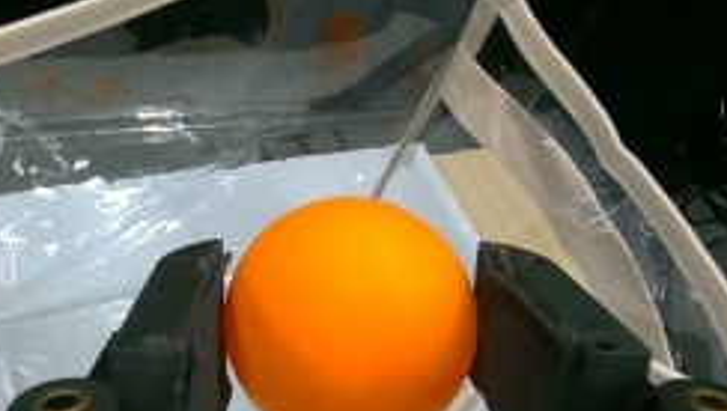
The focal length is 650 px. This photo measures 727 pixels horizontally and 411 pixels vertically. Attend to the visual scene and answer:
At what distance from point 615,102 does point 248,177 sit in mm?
1249

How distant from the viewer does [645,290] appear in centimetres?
23.9

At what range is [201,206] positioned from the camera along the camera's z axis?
41.4 centimetres

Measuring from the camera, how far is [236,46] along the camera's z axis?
0.274 metres

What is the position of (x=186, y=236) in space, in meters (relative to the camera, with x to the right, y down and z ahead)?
(-0.111, 0.019, 0.395)

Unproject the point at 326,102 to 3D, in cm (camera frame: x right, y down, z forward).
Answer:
(-2.0, -5.3, 34.4)

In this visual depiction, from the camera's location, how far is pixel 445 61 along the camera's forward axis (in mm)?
302

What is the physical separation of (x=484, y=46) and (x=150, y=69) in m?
0.149

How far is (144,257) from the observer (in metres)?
0.375

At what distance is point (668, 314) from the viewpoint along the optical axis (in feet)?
0.763

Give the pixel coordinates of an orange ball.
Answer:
(353, 320)

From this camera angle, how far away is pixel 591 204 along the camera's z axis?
261 millimetres

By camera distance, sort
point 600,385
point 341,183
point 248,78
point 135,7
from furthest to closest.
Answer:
point 341,183 → point 248,78 → point 135,7 → point 600,385

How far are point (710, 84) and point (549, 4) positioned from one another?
0.378 meters

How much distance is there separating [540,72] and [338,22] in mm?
89

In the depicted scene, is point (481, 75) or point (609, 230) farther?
point (481, 75)

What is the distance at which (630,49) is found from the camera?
4.591 ft

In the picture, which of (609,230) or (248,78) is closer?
(609,230)
